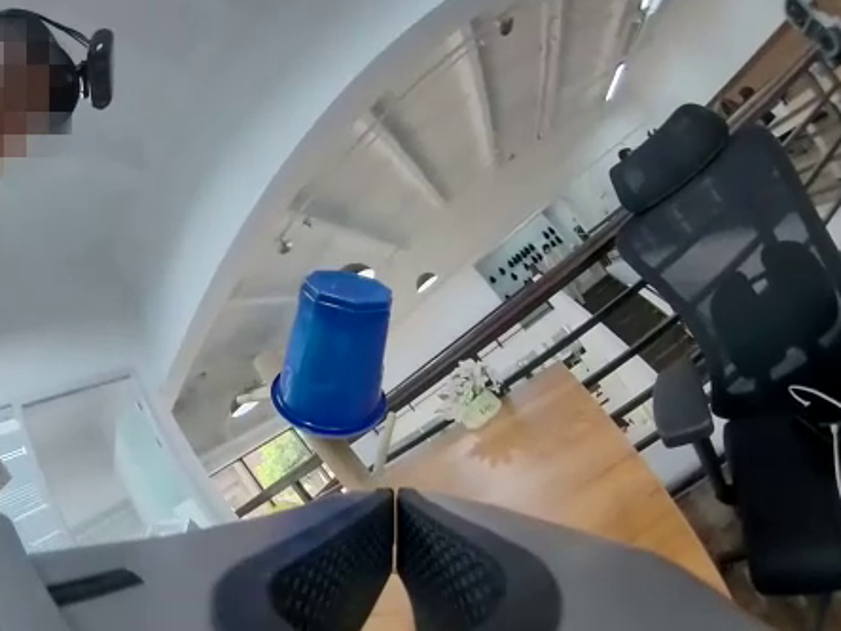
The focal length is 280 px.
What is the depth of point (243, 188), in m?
1.297
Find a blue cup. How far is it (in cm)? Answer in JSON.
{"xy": [336, 351], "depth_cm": 14.1}
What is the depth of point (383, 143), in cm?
339.4
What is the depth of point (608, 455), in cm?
33.5
